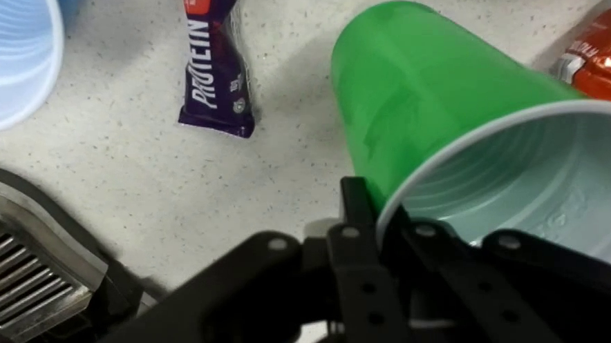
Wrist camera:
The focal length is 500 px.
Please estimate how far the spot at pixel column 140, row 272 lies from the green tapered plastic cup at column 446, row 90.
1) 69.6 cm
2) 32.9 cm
2
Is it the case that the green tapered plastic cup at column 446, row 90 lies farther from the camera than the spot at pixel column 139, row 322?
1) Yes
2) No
1
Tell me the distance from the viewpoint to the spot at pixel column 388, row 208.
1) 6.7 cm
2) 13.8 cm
2
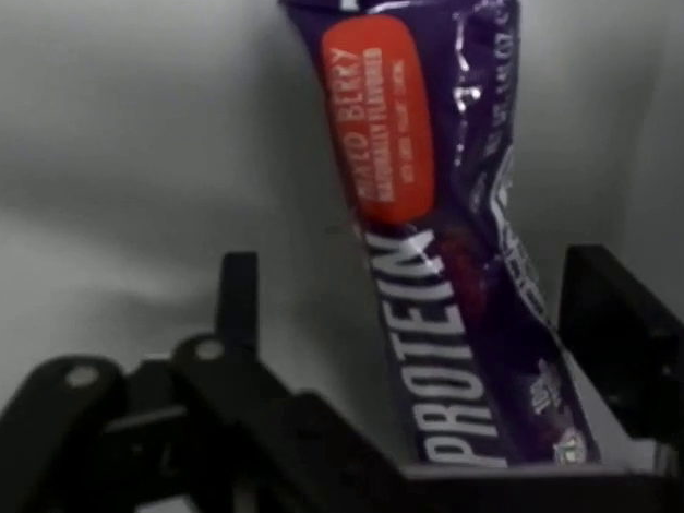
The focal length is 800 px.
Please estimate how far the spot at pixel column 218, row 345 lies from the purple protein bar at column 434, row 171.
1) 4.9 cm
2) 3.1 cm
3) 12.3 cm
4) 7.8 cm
1
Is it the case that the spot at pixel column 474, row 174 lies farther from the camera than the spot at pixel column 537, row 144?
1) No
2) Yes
1
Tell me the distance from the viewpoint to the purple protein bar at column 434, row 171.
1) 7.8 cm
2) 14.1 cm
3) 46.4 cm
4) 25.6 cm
2
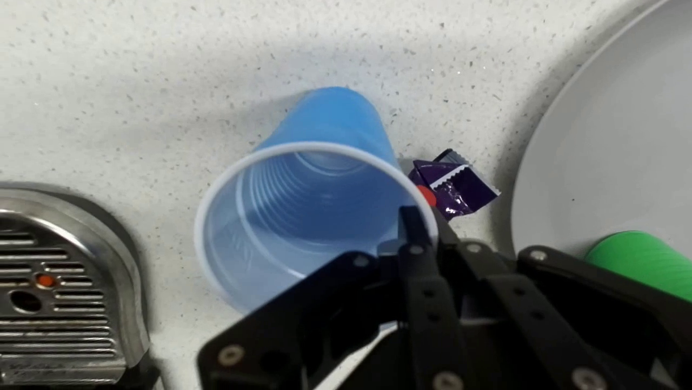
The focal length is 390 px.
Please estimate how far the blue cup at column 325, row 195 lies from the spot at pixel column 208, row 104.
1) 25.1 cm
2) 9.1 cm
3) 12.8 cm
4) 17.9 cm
2
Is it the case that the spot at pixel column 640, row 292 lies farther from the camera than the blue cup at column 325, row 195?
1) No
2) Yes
1
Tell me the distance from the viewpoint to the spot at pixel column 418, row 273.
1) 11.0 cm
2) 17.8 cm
1
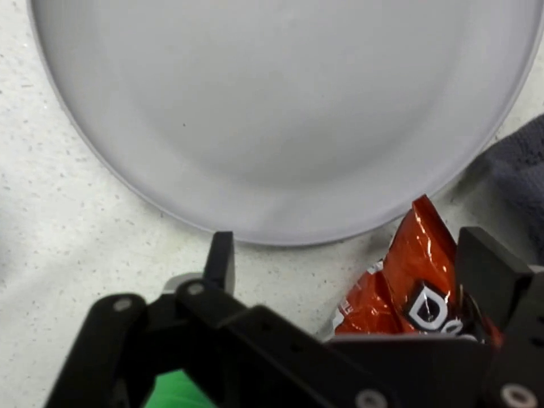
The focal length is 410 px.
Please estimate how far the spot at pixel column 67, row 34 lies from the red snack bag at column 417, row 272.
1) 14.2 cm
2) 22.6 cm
2
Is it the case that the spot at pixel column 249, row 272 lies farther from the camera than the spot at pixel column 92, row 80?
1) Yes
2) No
1
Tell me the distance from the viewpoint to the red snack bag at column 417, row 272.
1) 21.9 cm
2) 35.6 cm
1
